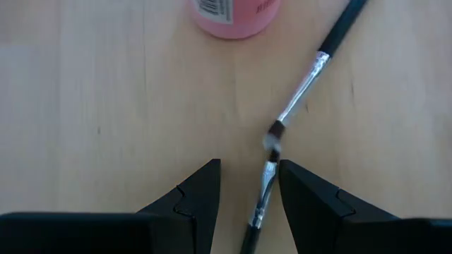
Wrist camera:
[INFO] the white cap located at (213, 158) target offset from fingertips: No white cap in this image.
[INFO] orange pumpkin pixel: Not visible.
[INFO] hand-frame displacement to the thin dark-handled paintbrush located at (263, 194): Right by 0.6 cm, down by 1.1 cm and back by 0.5 cm.
[INFO] TCP to the pink bottle along tool axis: 1.0 cm.
